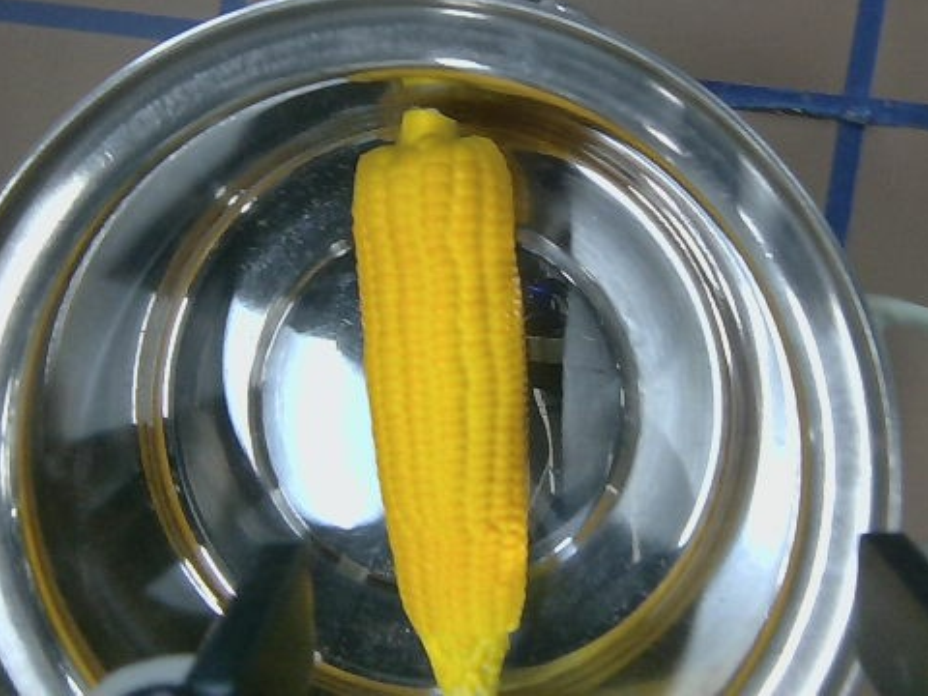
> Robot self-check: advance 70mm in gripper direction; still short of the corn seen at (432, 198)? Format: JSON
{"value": true}
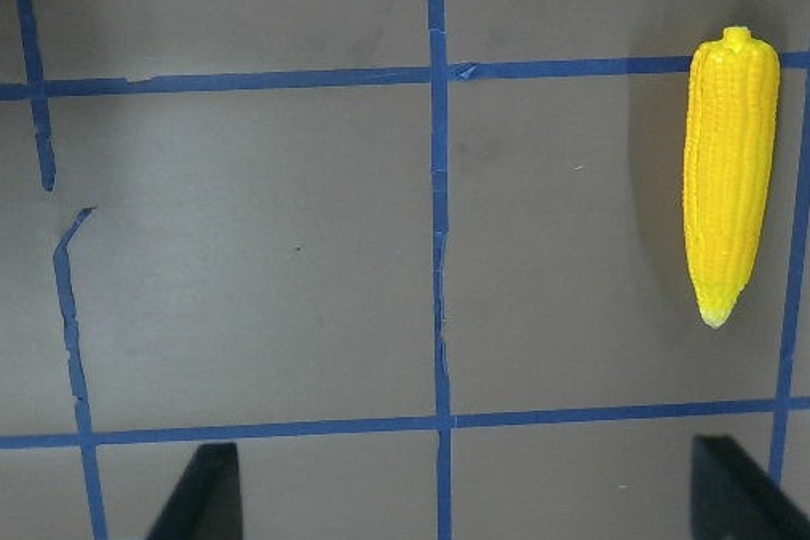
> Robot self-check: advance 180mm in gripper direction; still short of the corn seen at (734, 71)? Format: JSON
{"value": true}
